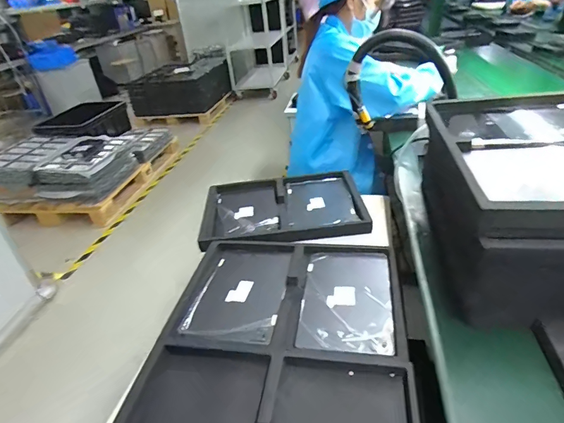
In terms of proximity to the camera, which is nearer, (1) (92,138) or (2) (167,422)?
(2) (167,422)

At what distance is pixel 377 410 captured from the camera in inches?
22.05

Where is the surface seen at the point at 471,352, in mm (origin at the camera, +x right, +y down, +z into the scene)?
(239, 178, 467)

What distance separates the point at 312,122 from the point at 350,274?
0.699m

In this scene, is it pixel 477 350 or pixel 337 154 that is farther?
pixel 337 154

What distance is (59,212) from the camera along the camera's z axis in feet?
6.479

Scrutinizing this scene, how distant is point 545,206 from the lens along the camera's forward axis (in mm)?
423

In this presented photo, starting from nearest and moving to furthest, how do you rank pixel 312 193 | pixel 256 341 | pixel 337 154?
1. pixel 256 341
2. pixel 312 193
3. pixel 337 154

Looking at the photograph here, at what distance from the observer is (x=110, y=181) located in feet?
6.633

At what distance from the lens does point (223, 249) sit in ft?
2.790

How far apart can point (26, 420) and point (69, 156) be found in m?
1.219

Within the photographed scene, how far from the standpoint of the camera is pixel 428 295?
1.837 feet

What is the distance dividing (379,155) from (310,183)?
395mm

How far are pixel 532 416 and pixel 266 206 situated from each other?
728 mm

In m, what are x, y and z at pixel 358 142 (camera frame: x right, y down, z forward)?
(0.267, -0.243, 1.295)

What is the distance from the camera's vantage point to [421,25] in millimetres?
2324

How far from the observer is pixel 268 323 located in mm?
669

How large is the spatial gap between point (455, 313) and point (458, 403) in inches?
4.94

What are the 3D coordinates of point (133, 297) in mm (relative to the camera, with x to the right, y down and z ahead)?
(-629, 365, 1561)

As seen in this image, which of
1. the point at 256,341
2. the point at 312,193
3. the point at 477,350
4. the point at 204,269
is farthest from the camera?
the point at 312,193

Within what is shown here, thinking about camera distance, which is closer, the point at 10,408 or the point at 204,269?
the point at 204,269

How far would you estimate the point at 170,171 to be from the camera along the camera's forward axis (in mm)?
2590

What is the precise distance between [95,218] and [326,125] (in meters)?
1.318
